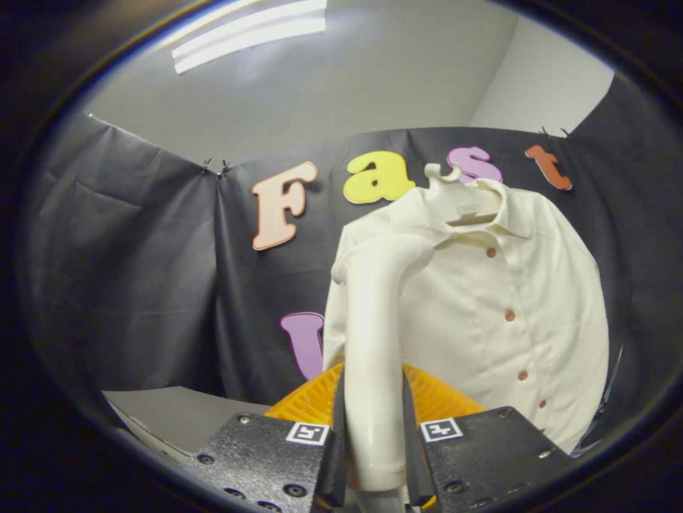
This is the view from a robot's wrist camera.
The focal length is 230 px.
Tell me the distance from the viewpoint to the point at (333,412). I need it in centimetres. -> Maybe 8.0 cm.
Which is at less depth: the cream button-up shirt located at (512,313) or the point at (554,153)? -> That's the cream button-up shirt located at (512,313).
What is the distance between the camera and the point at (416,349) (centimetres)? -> It's about 24.0 cm away.
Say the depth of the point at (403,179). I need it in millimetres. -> Estimated at 703 mm.
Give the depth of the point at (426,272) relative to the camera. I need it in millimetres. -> The camera is 279 mm from the point at (426,272).
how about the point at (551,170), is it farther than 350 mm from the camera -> yes
